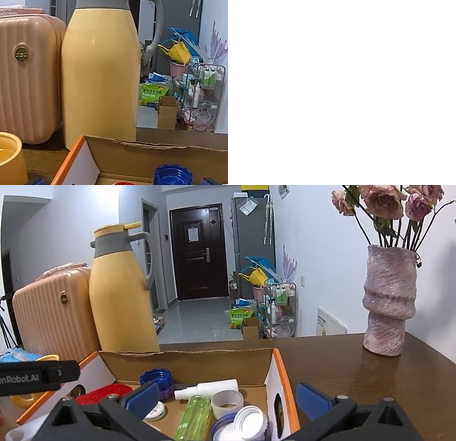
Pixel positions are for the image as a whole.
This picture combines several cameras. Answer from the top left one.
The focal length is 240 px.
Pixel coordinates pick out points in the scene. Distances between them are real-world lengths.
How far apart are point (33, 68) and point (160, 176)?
252 millimetres

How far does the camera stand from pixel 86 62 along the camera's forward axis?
0.366 meters

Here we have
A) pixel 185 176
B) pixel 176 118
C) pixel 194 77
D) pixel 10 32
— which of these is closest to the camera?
pixel 185 176

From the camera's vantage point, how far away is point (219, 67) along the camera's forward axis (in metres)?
1.821

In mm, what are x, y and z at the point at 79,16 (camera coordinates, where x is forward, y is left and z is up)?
(367, 55, 121)

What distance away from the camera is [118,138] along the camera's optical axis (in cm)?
41.0

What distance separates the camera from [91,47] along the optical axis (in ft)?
1.183

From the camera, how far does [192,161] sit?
0.321 metres

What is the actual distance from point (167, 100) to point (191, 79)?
0.956 feet

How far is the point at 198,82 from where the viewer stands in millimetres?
1897

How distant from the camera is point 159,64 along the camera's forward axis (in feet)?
9.809

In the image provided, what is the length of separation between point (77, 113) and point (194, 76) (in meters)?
1.746

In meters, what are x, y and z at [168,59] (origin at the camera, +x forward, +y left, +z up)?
(2.807, -0.652, 0.399)

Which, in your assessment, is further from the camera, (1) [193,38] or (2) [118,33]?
(1) [193,38]

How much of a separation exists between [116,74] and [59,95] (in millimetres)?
108

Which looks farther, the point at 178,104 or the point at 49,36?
the point at 178,104

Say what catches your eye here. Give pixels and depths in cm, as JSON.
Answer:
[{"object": "open cardboard box", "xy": [188, 154], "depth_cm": 31.9}]

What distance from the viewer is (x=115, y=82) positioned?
1.244 ft
